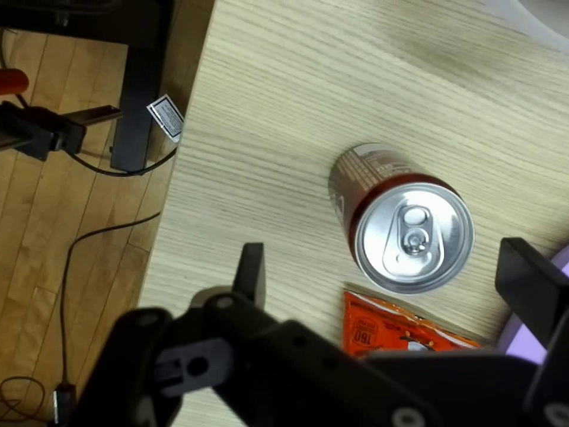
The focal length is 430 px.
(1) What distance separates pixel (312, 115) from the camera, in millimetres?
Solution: 276 mm.
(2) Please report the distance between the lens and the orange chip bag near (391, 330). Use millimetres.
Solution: 300 mm.
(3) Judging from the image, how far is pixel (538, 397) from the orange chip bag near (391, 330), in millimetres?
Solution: 237 mm.
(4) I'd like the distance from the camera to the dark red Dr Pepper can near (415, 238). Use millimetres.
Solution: 191 mm.
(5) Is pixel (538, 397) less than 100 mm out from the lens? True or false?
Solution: True.
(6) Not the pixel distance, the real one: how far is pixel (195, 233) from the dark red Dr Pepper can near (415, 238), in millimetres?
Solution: 162 mm.
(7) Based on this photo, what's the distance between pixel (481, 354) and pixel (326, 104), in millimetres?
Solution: 208 mm.
